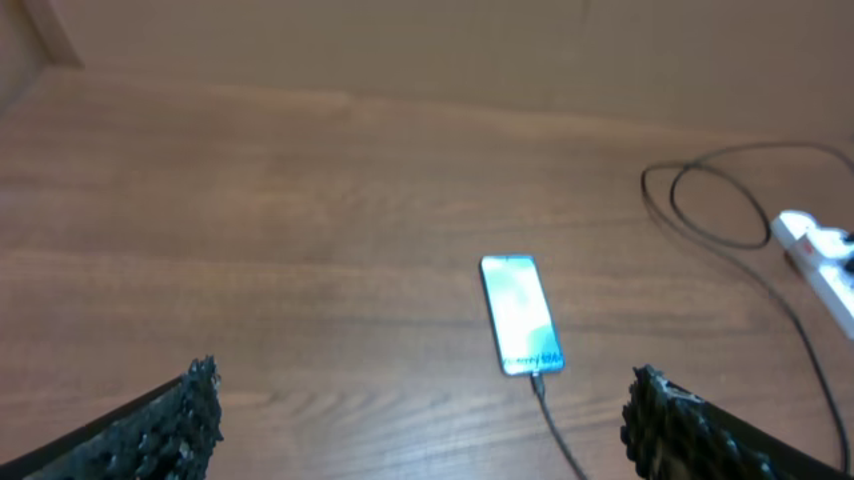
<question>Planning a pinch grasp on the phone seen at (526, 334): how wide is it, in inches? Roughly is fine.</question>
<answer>3 inches</answer>
